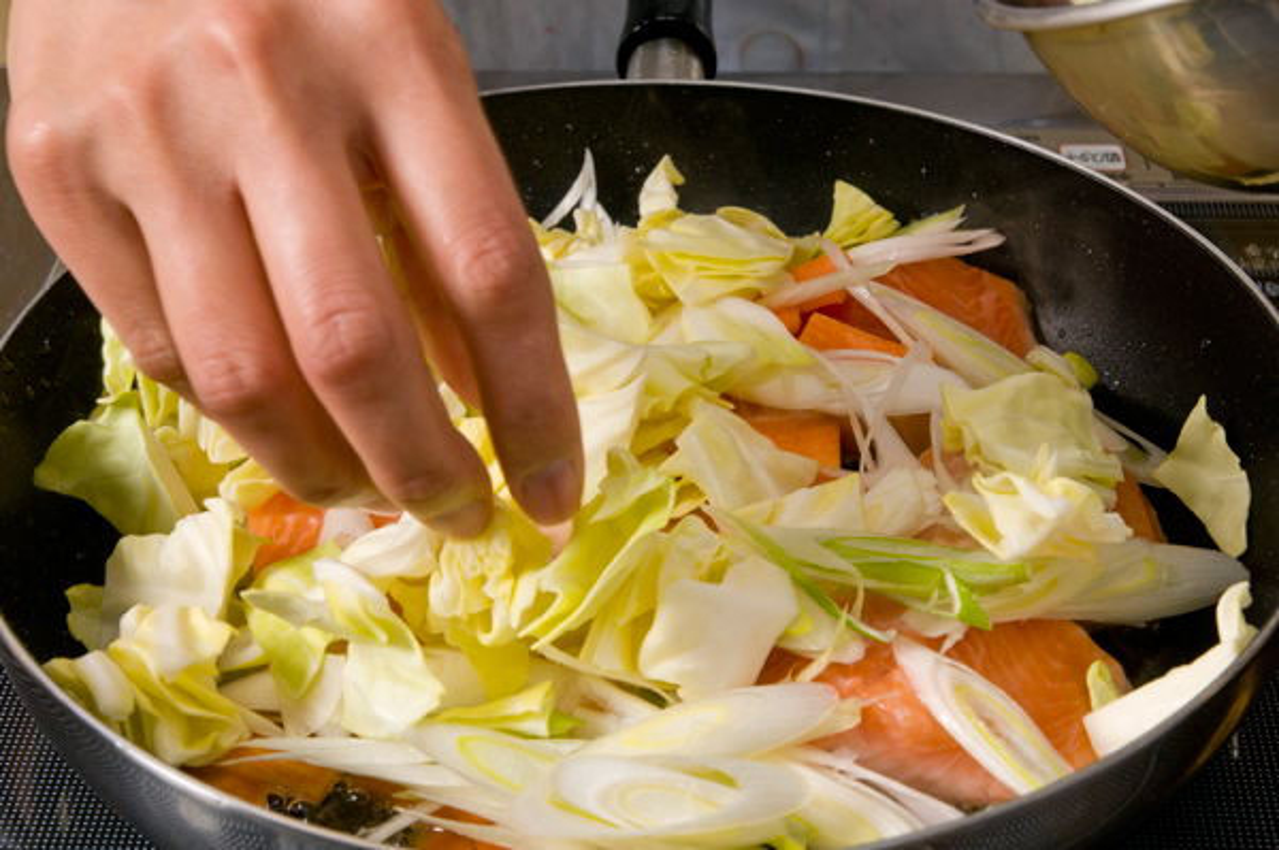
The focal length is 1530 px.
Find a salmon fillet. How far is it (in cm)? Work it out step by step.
Position in the image: (992, 657)
Endpoints: (762, 678), (1128, 687)
Size in the image = √((1128 - 762)² + (687 - 678)²) = 366 px
True size ≈ 8.5 cm
Depth = focal length · true size / size in the image = 1530 · 8.5 / 366 = 35.5 cm
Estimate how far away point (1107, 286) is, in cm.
45.0
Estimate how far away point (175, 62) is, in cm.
24.9
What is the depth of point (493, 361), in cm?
25.7
